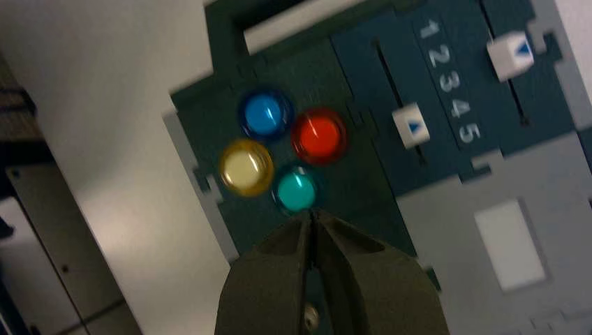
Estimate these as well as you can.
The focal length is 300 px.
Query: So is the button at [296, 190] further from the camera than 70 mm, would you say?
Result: Yes
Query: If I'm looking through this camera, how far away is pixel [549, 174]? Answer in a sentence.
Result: Pixel [549, 174] is at a depth of 159 mm.
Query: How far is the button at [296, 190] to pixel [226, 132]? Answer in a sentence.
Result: The estimated distance from pixel [226, 132] to the button at [296, 190] is 54 mm.
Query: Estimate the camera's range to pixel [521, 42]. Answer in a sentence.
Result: From the viewpoint of this photo, pixel [521, 42] is 139 mm away.
